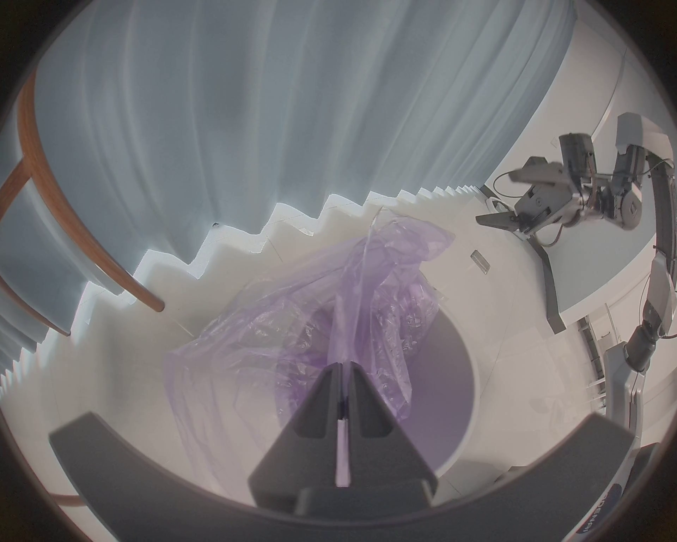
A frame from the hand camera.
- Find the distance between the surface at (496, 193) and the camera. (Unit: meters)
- Looks like 1.481 meters.
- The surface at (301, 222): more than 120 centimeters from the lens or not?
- Nope.
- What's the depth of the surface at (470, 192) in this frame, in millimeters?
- Roughly 1387 millimeters.
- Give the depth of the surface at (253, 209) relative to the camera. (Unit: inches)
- About 15.0 inches.
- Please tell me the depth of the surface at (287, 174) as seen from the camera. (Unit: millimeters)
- Close to 441 millimeters.
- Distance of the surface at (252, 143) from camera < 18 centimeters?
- Nope.
